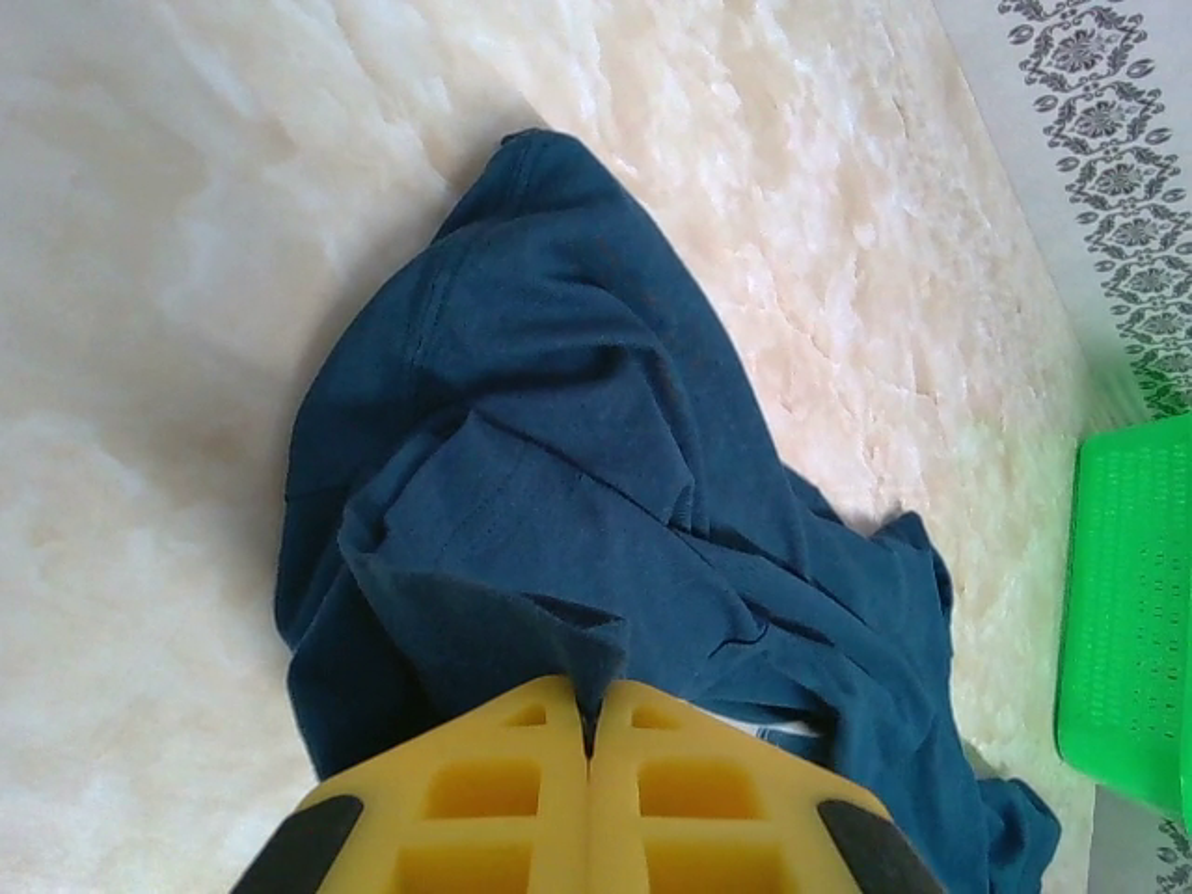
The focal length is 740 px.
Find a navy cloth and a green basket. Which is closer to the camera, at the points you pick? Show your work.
Navy cloth: at (541, 485), depth ≈ 22.0 cm
Green basket: at (1124, 706), depth ≈ 56.8 cm
Depths: 22.0 < 56.8
Closer to the camera: navy cloth
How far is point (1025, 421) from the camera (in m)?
0.592
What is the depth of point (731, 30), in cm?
33.7
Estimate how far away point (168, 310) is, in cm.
17.4
